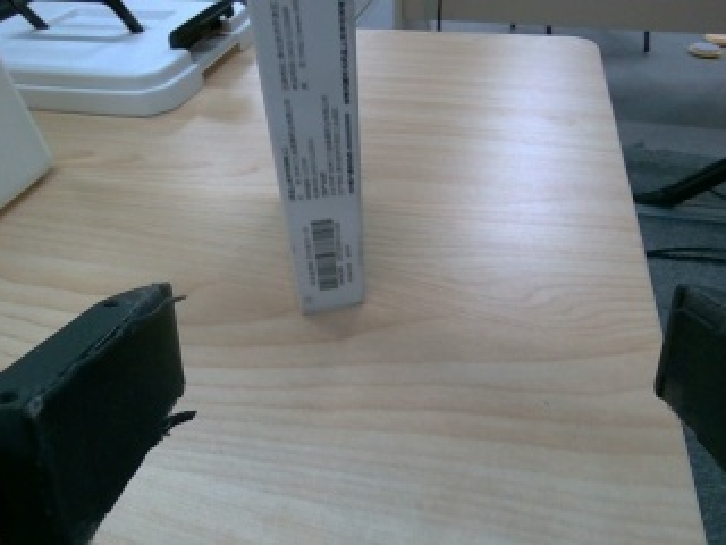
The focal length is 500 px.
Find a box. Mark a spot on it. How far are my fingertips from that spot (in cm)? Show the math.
Where the fingertips would meet: at (417, 300), depth ≈ 11.2 cm
Box: at (302, 28), depth ≈ 13.7 cm
Forward = object depth − fingertip depth = 13.7 − 11.2 = 2.5 cm
Right of the fingertips ≈ -3.0 cm
Down from the fingertips ≈ -7.4 cm
Distance = √(forward² + right² + down²) = √(2.5² + (-3.0)² + (-7.4)²) = 8.4 cm
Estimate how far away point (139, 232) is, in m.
0.26
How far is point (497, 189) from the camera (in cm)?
27.5
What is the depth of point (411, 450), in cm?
16.8
